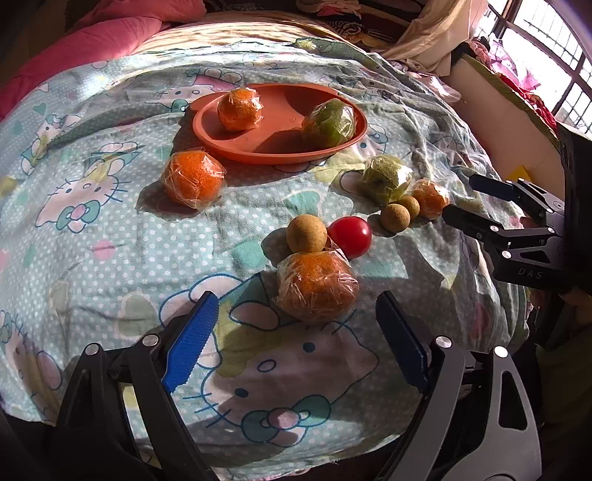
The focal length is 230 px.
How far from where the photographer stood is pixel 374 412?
103 mm

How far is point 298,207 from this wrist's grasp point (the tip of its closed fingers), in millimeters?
62

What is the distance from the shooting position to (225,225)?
0.462ft

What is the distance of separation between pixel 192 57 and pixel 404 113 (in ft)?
1.196

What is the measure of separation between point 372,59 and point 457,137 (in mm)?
265

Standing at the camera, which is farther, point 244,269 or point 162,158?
point 162,158

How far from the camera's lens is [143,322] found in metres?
0.100

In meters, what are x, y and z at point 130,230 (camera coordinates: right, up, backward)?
(-0.107, 0.004, -0.120)

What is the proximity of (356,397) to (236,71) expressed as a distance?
340 mm

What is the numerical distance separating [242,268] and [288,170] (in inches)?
3.29

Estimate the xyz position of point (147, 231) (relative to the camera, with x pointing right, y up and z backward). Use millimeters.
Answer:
(-94, 4, -124)

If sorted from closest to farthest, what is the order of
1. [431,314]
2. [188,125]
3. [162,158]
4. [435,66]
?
1. [431,314]
2. [162,158]
3. [188,125]
4. [435,66]

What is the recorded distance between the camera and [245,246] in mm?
138

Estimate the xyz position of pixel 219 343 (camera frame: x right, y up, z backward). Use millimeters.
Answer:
(-41, -57, -108)

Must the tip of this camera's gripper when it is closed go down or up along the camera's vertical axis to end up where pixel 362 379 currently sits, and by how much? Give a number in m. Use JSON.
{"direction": "down", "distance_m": 0.049}

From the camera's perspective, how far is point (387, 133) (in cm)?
21.9

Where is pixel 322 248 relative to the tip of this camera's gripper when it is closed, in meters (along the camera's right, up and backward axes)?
(0.017, 0.028, -0.009)

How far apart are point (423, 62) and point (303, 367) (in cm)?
188.2

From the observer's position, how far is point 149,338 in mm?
66

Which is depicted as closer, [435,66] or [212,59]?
[212,59]

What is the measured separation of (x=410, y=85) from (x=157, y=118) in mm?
465

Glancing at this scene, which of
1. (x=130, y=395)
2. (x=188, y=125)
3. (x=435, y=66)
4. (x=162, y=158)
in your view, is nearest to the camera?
(x=130, y=395)

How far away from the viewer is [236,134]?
0.617 ft

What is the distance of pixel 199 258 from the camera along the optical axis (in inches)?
4.98

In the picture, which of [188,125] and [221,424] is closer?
[221,424]

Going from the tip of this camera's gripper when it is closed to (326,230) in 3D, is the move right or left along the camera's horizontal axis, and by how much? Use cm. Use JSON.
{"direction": "right", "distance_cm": 2.1}

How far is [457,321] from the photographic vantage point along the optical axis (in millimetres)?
134
